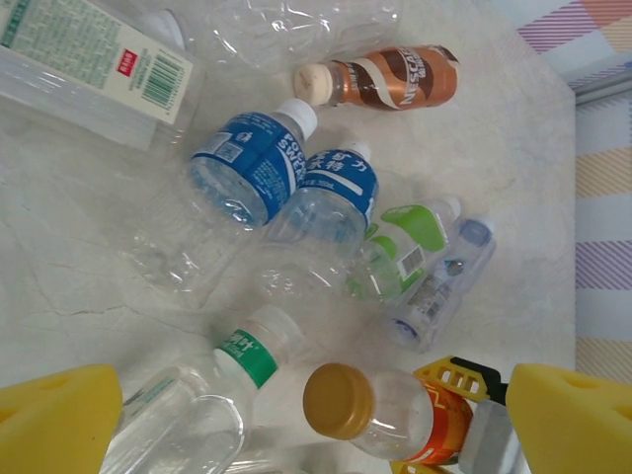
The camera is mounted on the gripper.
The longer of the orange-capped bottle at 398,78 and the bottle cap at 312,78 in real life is the orange-capped bottle.
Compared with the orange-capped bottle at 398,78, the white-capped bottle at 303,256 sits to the left in the photo.
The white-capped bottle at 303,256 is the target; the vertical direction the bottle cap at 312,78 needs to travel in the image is down.
